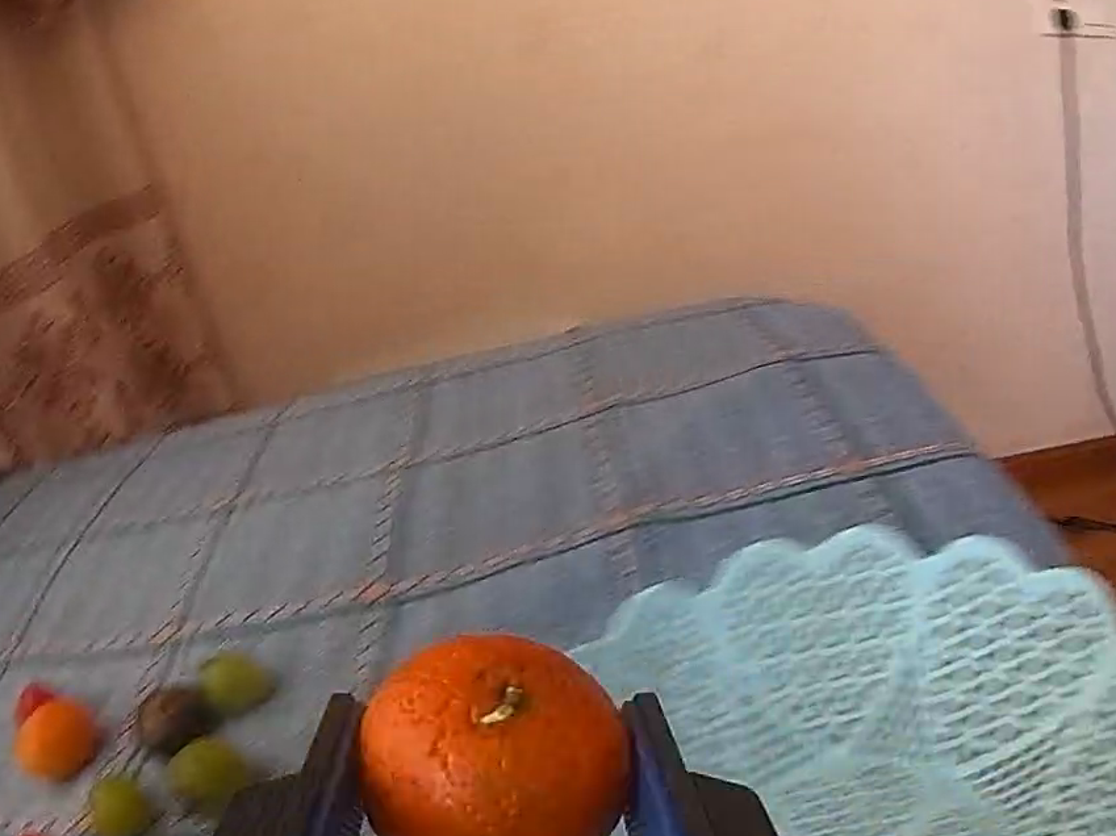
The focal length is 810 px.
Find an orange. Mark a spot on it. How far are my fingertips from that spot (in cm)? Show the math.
Where the fingertips would meet: at (492, 739), depth: about 12.9 cm
Orange: at (492, 755), depth: about 9.5 cm
Ahead = object depth - fingertip depth = 9.5 - 12.9 = -3.4 cm
Right of the fingertips: about 0.0 cm
Down from the fingertips: about -0.8 cm
Straight-line distance = sqrt(ahead^2 + right^2 + down^2) = sqrt((-3.4)^2 + 0.0^2 + (-0.8)^2) = 3.5 cm
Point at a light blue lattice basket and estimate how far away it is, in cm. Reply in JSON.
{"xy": [958, 719], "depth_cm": 23.5}
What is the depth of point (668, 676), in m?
0.258
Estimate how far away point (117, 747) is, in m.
0.356
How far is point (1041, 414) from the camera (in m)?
1.273
